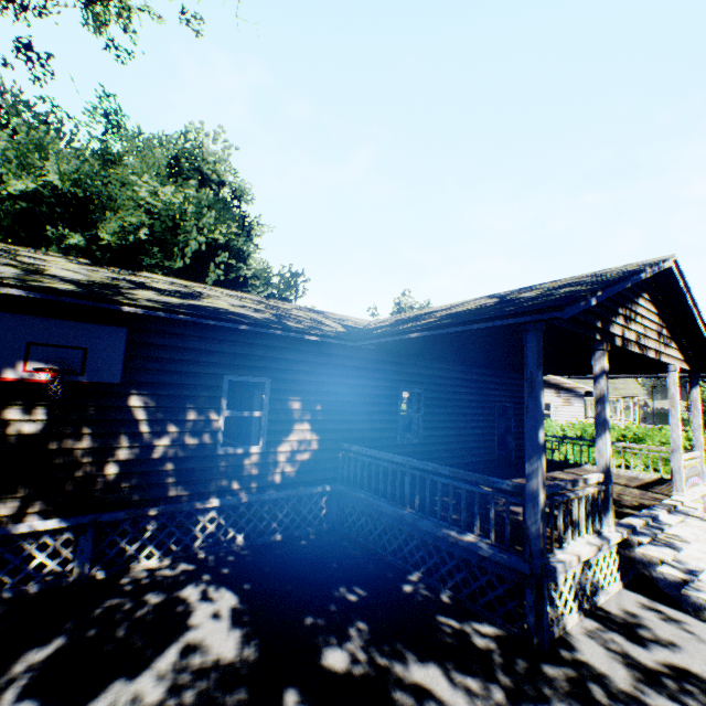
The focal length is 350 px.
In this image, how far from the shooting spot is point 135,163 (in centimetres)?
2986

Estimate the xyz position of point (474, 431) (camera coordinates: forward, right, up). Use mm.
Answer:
(12273, 4238, -2742)

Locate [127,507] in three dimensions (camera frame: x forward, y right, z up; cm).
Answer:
(621, -397, -273)

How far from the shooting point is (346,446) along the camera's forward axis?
8609 millimetres

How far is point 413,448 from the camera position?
1045 centimetres

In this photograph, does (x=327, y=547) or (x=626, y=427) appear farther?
(x=626, y=427)

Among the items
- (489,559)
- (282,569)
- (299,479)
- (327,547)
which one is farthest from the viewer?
(299,479)

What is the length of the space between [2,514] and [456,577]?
23.3 ft

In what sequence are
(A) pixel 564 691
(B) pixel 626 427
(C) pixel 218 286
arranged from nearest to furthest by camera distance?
(A) pixel 564 691 < (B) pixel 626 427 < (C) pixel 218 286

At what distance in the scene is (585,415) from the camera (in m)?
59.7

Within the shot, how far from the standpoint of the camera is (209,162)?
3316 centimetres

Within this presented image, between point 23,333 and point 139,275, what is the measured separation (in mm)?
5336

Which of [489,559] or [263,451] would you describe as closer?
[489,559]

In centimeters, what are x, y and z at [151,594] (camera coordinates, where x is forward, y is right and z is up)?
(557, -318, -381)

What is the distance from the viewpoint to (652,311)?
28.4ft

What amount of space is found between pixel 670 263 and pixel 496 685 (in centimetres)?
890

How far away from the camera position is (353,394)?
9289mm

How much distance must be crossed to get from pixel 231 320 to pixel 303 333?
147cm

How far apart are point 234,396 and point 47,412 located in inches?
390

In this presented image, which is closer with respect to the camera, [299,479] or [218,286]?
[299,479]

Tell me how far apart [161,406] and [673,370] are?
12625mm

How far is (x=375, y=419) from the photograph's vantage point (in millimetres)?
9680

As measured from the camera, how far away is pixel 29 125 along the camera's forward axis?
80.0ft
